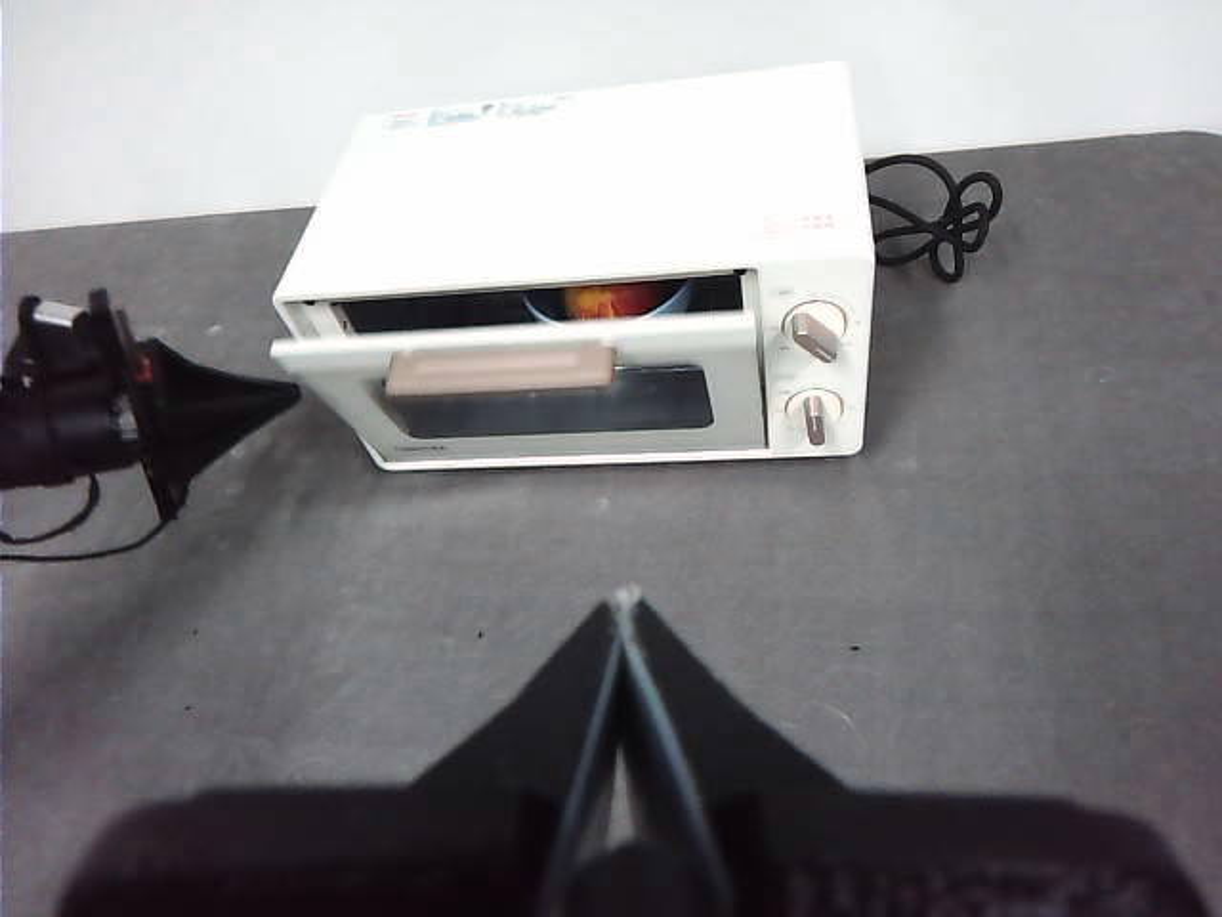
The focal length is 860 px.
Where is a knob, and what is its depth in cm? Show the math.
Pixel: (816, 323)
Endpoints: (790, 313), (838, 337)
Span in the image = sqrt((838 - 790)**2 + (337 - 313)**2) = 54 px
Physical span ~ 3.3 cm
Distance = focal length * physical span / span in the image = 860 * 3.3 / 54 = 52.6 cm
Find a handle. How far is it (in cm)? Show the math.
Pixel: (583, 363)
Endpoints: (385, 375), (614, 364)
Span in the image = sqrt((614 - 385)**2 + (375 - 364)**2) = 229 px
Physical span ~ 15.0 cm
Distance = focal length * physical span / span in the image = 860 * 15.0 / 229 = 56.3 cm
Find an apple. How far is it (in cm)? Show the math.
Pixel: (608, 300)
Endpoints: (566, 304), (663, 297)
Span in the image = sqrt((663 - 566)**2 + (304 - 297)**2) = 97 px
Physical span ~ 6.0 cm
Distance = focal length * physical span / span in the image = 860 * 6.0 / 97 = 53.2 cm
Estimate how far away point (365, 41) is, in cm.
80.7
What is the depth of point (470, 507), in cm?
65.6
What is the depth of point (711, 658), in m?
0.550
